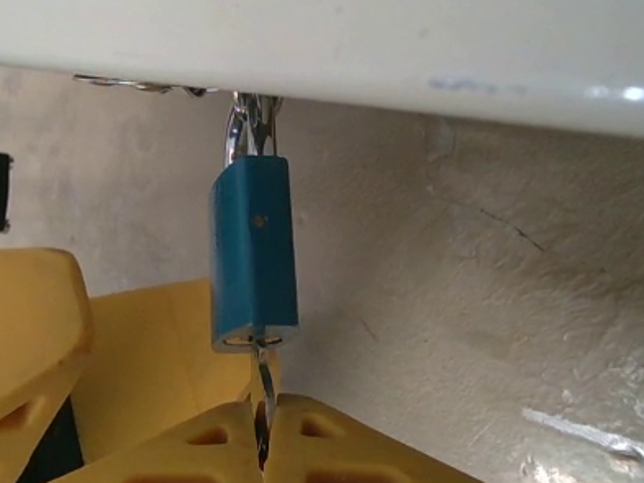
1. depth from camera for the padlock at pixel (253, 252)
~3.4 inches
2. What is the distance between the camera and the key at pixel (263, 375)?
~3.7 inches
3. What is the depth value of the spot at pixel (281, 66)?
~2.7 inches
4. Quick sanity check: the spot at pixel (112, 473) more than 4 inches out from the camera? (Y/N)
N
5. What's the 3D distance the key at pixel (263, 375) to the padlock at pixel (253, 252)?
~0.8 inches
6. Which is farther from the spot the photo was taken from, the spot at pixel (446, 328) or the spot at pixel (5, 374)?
The spot at pixel (446, 328)
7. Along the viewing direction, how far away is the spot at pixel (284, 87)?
~2.7 inches
